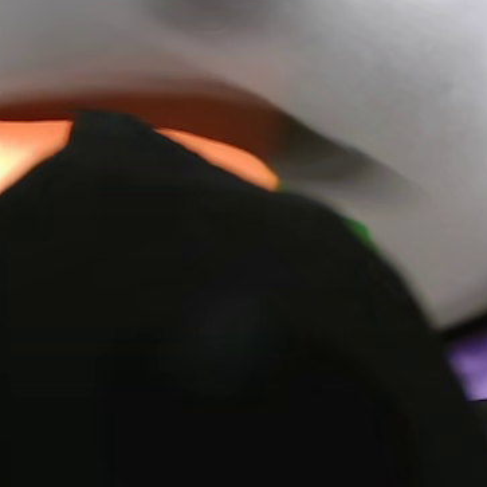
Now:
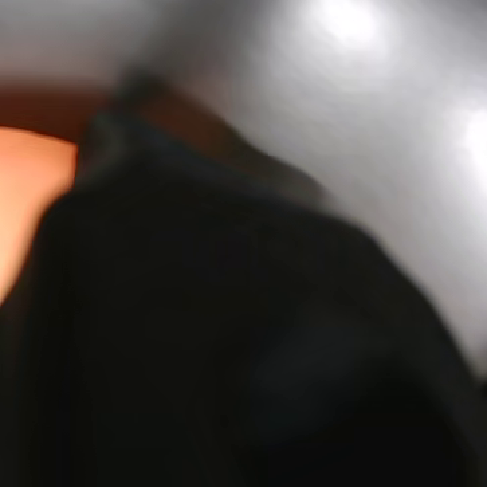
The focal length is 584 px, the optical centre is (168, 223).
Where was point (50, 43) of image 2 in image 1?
[100, 47]
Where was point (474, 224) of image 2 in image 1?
[465, 178]
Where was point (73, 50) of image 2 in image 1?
[119, 51]
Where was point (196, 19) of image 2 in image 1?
[215, 26]
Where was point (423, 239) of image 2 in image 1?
[421, 189]
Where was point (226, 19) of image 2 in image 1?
[239, 26]
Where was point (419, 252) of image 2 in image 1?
[419, 199]
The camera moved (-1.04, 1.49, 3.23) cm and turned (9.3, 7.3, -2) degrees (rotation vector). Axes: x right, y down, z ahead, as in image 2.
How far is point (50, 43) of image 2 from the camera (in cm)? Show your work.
In image 1: (100, 47)
Lens distortion: too large to triangulate
Depth by eye ≈ 11.6 cm
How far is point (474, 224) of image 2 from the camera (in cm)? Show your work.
In image 1: (465, 178)
Lens distortion: too large to triangulate
Depth by eye ≈ 13.2 cm
